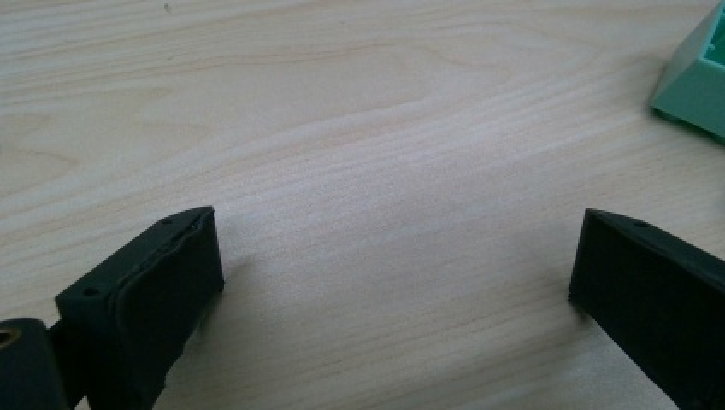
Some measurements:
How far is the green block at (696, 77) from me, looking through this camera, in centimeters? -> 10.5 centimeters
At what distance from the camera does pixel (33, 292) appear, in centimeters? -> 9.7 centimeters
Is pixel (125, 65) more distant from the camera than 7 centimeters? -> Yes
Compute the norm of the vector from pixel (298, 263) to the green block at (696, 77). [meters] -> 0.124 meters
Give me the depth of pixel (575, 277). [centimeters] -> 8.9 centimeters
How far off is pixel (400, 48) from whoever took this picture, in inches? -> 5.3 inches
